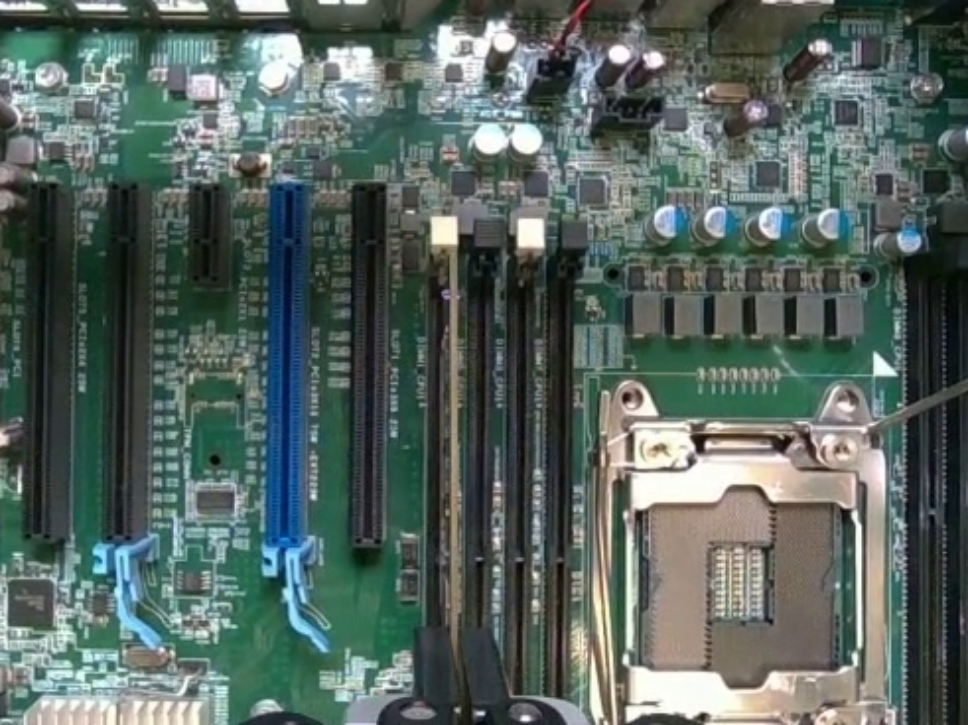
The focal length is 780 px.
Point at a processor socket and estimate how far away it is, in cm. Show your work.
Pixel: (740, 566)
Endpoints: (596, 580), (886, 580)
Size in the image = 886 - 596 = 290 px
Real size: about 7.6 cm
Depth = focal length * real size / size in the image = 780 * 7.6 / 290 = 20.4 cm
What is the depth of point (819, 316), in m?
0.197
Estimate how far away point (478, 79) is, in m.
0.203
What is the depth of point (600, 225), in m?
0.202
